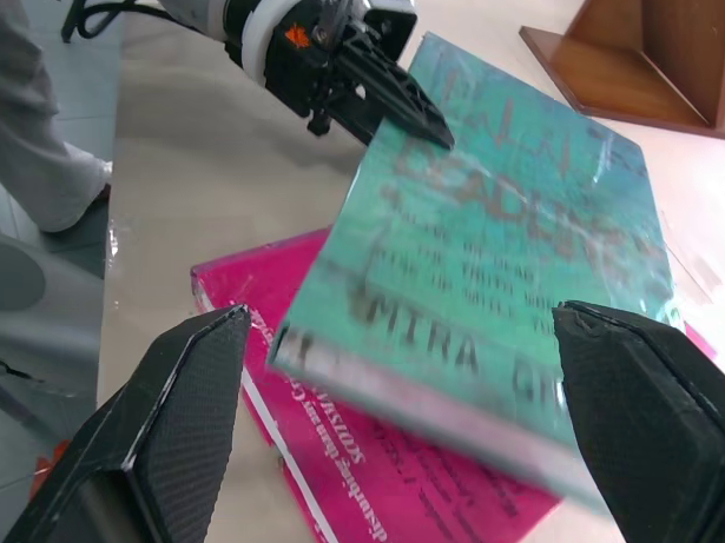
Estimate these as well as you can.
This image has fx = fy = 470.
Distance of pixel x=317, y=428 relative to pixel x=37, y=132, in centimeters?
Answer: 90.3 centimeters
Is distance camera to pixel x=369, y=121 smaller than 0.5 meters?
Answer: yes
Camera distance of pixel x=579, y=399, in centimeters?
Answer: 8.9 centimeters
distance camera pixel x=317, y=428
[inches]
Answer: 6.7 inches
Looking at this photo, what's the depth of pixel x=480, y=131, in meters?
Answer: 0.248 meters
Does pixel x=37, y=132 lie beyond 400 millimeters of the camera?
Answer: yes
